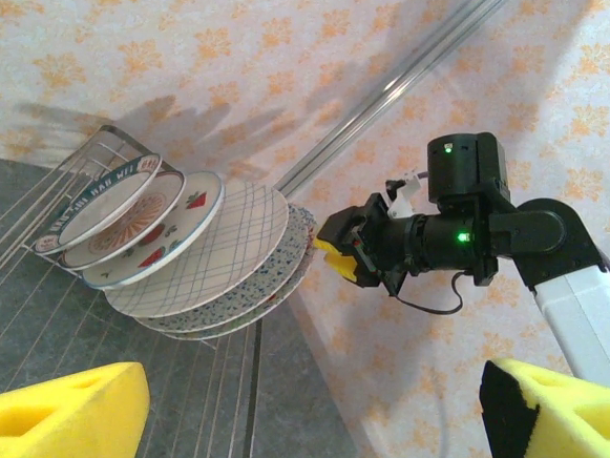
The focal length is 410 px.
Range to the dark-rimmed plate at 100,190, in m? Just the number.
0.556
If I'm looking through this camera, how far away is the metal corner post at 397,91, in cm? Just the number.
77.0
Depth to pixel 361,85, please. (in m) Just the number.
0.761
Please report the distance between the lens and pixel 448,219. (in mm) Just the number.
383
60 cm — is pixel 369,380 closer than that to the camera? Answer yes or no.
No
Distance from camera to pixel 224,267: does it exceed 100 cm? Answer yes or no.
No
